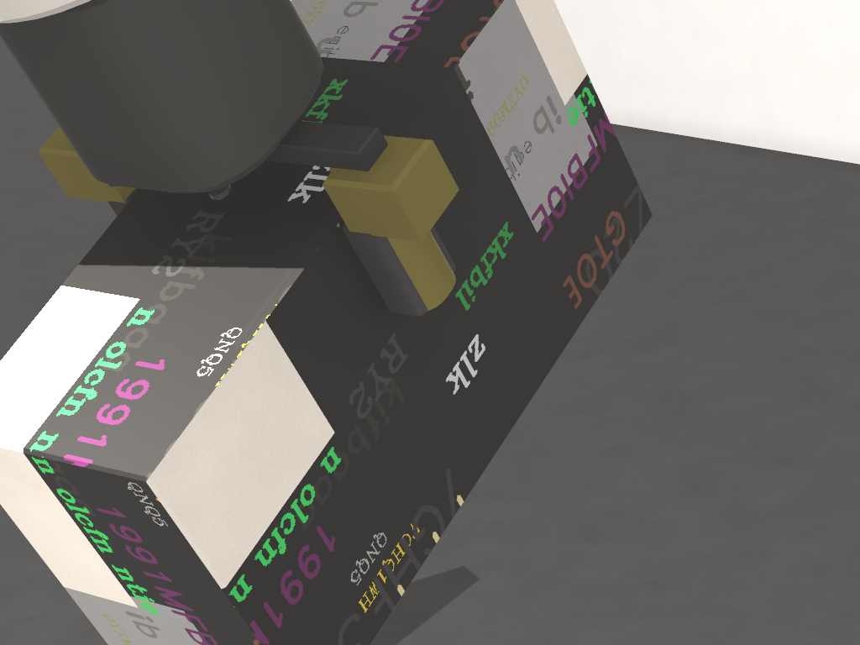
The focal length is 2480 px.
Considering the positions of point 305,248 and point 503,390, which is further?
point 503,390

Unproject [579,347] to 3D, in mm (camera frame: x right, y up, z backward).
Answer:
(188, -31, -3139)

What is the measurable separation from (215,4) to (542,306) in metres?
0.139

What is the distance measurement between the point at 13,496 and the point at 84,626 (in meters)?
2.005

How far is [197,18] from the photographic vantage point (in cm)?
53.3

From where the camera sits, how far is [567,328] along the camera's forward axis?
64.3 cm

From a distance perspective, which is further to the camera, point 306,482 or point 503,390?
point 503,390

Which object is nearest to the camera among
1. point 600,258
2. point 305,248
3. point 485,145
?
point 305,248

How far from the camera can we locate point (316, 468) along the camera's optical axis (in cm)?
57.3

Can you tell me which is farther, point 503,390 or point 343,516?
point 503,390

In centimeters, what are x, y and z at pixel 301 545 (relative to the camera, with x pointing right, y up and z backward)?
(-3.0, -5.1, -57.2)

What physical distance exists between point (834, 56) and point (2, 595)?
5.394ft

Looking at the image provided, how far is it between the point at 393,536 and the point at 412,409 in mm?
31

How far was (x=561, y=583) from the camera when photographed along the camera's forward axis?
2.506 metres

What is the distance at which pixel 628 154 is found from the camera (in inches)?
154.78

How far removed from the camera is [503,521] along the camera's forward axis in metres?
2.666

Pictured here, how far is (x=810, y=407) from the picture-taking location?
2.858 metres

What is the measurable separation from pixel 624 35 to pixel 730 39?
23.3cm

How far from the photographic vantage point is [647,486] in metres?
2.705

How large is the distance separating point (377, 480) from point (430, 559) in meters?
2.017

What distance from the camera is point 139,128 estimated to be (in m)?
0.546

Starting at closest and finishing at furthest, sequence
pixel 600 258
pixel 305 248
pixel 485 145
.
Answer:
pixel 305 248
pixel 485 145
pixel 600 258

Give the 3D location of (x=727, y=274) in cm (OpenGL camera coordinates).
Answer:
(39.9, 6.5, -333.1)
